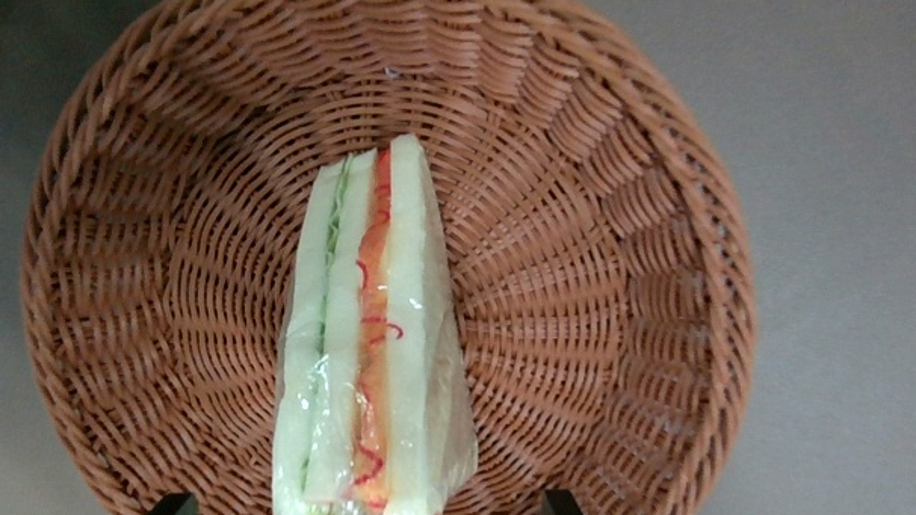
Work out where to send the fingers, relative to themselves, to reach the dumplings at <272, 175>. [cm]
not in the image
is there a sandwich here
Write 1 for yes and 0 for no.
1
Left or right of the claw is the basket at <612, 248>?
right
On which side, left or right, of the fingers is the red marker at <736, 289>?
not found
